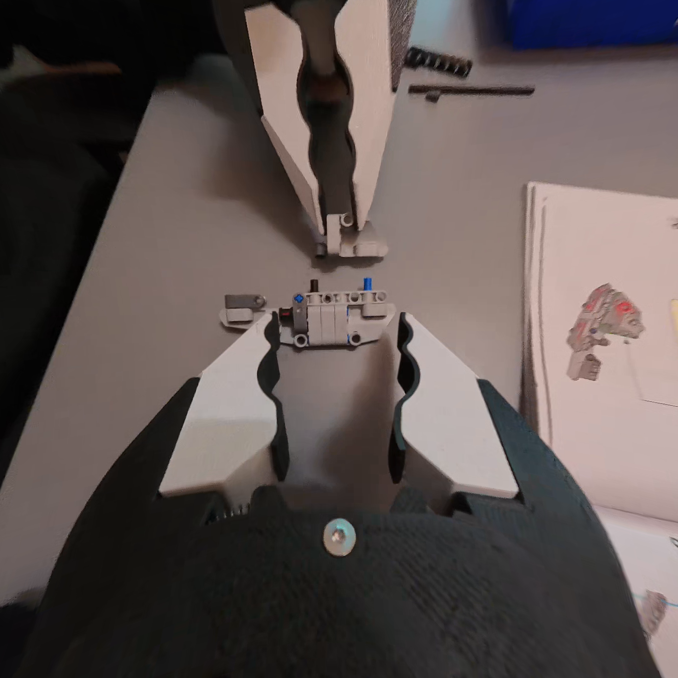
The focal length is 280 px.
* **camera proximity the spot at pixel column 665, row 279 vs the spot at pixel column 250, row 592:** The spot at pixel column 250, row 592
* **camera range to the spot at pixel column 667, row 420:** 142 mm
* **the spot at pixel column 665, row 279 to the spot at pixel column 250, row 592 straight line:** 259 mm
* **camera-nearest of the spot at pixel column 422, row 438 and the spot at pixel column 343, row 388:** The spot at pixel column 422, row 438
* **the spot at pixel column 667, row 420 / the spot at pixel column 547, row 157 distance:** 183 mm
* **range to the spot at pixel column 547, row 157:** 205 mm
